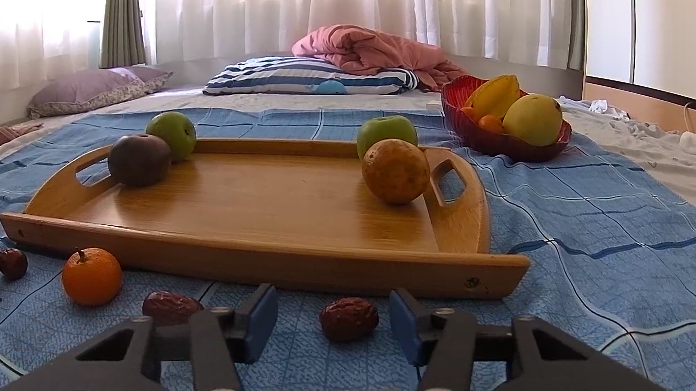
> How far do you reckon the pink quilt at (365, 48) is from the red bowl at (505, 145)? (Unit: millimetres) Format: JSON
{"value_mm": 784}
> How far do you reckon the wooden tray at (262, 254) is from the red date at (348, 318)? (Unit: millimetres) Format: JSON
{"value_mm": 58}
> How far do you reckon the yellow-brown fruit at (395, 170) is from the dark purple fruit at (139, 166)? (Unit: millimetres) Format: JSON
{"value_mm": 225}
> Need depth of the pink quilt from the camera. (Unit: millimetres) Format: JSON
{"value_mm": 1104}
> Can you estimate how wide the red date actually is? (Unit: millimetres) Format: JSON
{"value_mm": 26}
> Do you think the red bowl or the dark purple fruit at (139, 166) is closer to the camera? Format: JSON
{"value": "dark purple fruit"}
